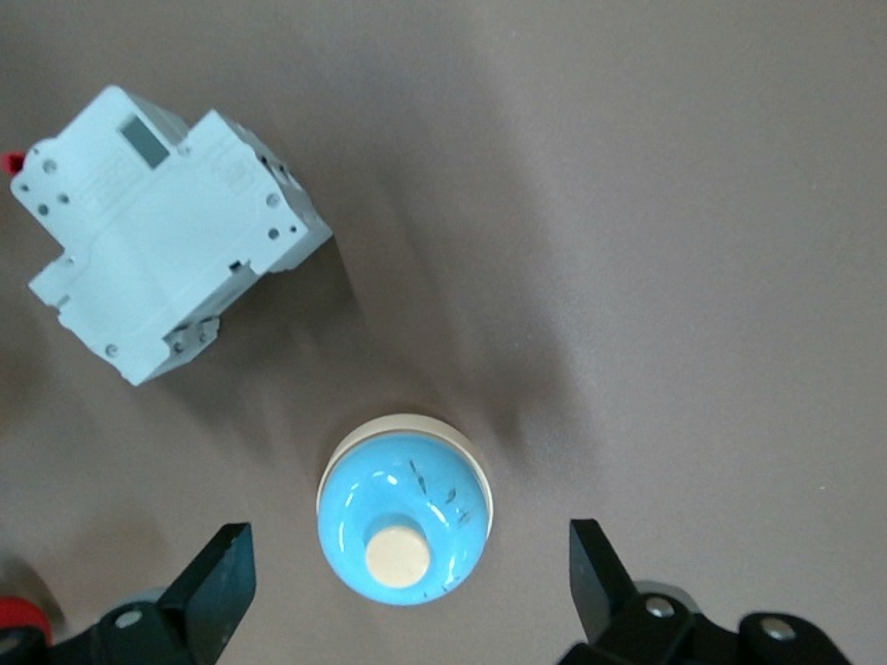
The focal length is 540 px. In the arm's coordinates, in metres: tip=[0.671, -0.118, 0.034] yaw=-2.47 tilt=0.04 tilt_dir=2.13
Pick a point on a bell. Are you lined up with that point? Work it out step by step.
Bell: at (405, 516)
Where the gripper would land: (411, 529)
Offset right in the picture ≈ -0.001 m
Offset up in the picture ≈ 0.003 m
Picture right, in the arm's axes = (cos(yaw), sin(yaw)) = (cos(-2.47), sin(-2.47)) = (-0.783, -0.622)
Picture up, in the arm's axes = (-sin(yaw), cos(yaw)) = (0.622, -0.783)
Move = offset right × picture right + offset up × picture up = -0.001 × (-0.783, -0.622) + 0.003 × (0.622, -0.783) = (0.003, -0.002) m
Goal = tip + move = (0.671, -0.118) + (0.003, -0.002) = (0.674, -0.120) m
Length of the move = √(0.003² + (-0.002)²) = 0.004 m
Lined up (within 0.02 m)? 0.004 < 0.02, so yes
